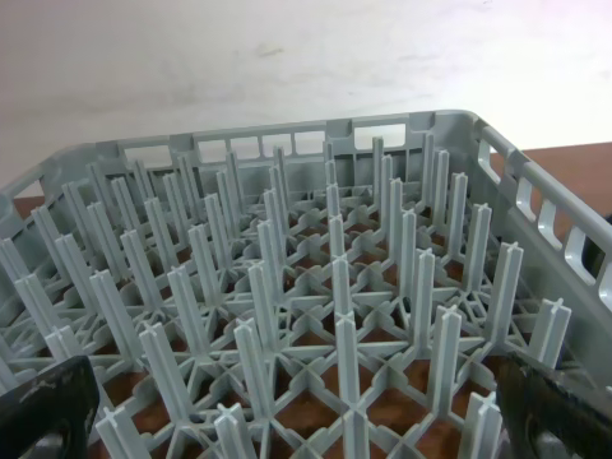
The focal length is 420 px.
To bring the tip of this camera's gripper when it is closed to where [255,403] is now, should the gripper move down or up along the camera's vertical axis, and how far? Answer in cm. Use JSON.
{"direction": "down", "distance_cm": 6.8}

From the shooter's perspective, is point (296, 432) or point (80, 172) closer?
point (296, 432)

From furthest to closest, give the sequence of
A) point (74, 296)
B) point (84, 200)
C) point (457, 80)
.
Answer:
1. point (457, 80)
2. point (84, 200)
3. point (74, 296)

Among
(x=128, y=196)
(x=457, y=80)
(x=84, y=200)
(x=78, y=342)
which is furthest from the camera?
(x=457, y=80)

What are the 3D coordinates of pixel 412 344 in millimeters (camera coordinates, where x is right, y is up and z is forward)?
(75, -81, 292)

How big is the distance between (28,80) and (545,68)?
2.292 feet

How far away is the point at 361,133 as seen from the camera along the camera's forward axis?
500mm

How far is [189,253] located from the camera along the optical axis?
0.446 metres

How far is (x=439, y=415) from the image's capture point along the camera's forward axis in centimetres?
25.0

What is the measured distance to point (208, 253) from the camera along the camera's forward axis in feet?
1.065

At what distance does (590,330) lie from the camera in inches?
10.00

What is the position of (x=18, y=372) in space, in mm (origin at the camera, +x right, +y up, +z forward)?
(-218, -109, 308)

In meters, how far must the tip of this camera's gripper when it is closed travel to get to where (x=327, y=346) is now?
0.211

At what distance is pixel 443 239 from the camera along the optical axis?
423 millimetres

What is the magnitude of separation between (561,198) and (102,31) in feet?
1.814

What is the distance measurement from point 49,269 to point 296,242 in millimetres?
254

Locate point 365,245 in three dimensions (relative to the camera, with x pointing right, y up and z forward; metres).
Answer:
(0.058, -0.016, 0.408)

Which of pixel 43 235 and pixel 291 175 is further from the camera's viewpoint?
pixel 291 175

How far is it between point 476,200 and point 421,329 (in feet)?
0.701

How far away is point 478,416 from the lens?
0.214 m

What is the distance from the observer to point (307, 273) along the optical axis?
1.188 ft

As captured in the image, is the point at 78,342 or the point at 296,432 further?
the point at 78,342

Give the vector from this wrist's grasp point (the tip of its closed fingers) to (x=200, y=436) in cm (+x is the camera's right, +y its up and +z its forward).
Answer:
(-6.1, -9.0, 15.0)

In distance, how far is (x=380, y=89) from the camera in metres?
0.566

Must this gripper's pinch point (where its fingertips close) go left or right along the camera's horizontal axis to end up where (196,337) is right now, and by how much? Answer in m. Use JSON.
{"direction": "left", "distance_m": 0.075}

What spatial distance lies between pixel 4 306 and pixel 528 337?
1.403 ft

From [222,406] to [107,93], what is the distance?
0.483m
